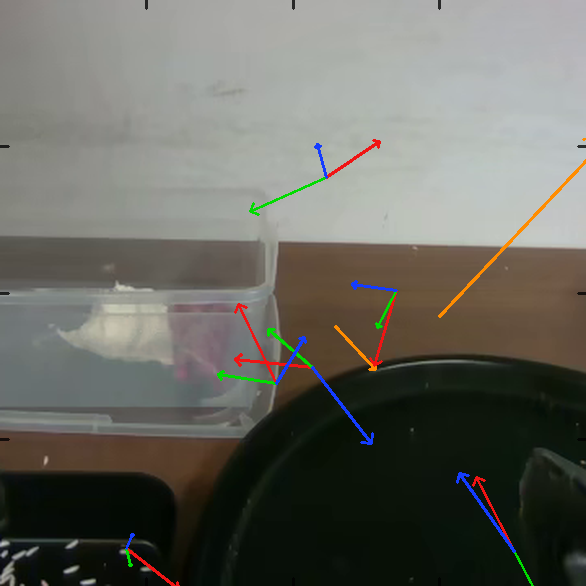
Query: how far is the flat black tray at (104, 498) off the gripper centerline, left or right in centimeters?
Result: left 8.1
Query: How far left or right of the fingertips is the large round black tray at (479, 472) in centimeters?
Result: right 13.1
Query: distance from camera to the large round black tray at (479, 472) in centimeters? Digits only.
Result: 32.3
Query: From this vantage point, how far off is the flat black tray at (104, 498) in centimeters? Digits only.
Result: 26.6
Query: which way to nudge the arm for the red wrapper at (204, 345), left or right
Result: left
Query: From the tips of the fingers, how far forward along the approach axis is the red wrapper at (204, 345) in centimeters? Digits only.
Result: 20.5
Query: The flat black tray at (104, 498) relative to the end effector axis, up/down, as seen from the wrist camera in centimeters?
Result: down 13.7
